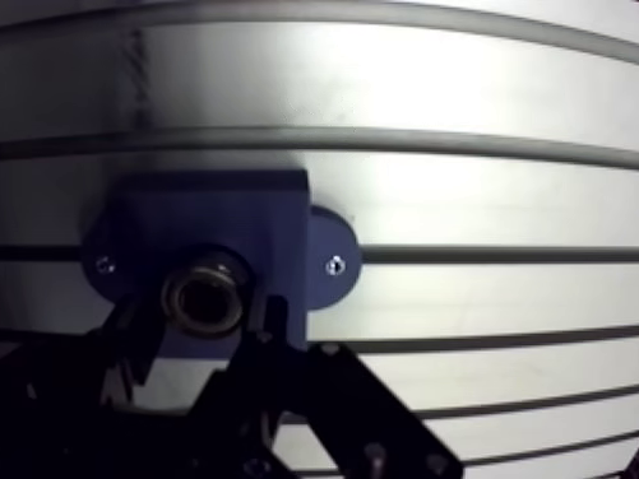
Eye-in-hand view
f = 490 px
Along the camera's viewing axis, the spot at (x=214, y=126) is 180 millimetres out.
The estimated depth of the spot at (x=231, y=115) from the camera is 178 millimetres.
Of the two, the spot at (x=466, y=373) and the spot at (x=345, y=195), the farther is the spot at (x=466, y=373).
The z-distance from the camera to the spot at (x=559, y=357) is 244 millimetres.
Taking depth into account, the spot at (x=559, y=357) and the spot at (x=276, y=111) are 199 millimetres apart.
The camera is separated from the spot at (x=276, y=111) by 179 millimetres.
The distance between the lens and the spot at (x=134, y=24) is 162 millimetres.
